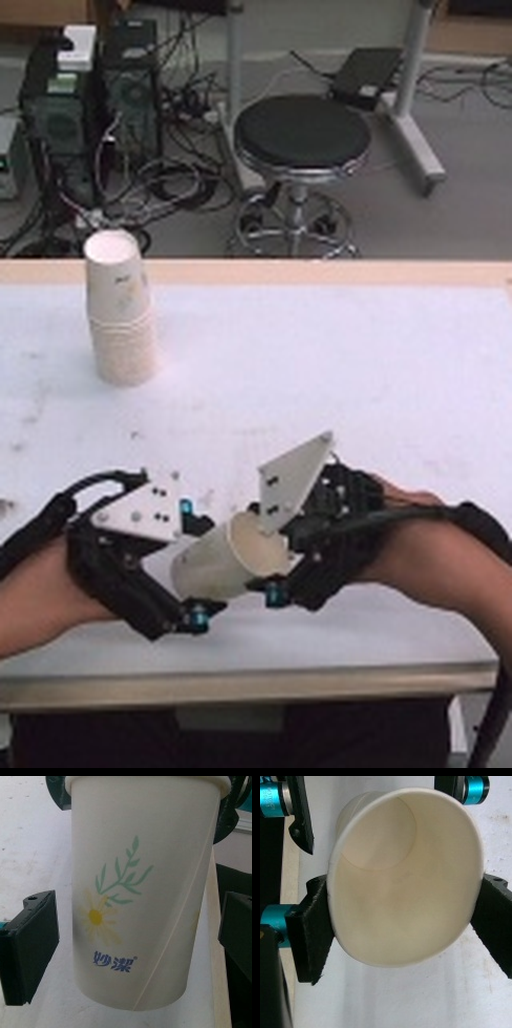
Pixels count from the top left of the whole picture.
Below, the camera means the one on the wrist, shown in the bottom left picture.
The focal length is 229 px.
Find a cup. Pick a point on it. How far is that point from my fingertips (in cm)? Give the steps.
Where the fingertips would meet: at (138, 916), depth ≈ 11.4 cm
Cup: at (143, 891), depth ≈ 7.3 cm
Ahead = object depth − fingertip depth = 7.3 − 11.4 = -4.1 cm
Right of the fingertips ≈ -0.2 cm
Down from the fingertips ≈ -1.1 cm
Total distance = √(ahead² + right² + down²) = √((-4.1)² + (-0.2)² + (-1.1)²) = 4.2 cm
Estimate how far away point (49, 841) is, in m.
0.23
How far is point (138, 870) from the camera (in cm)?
7.4
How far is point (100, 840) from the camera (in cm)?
8.3
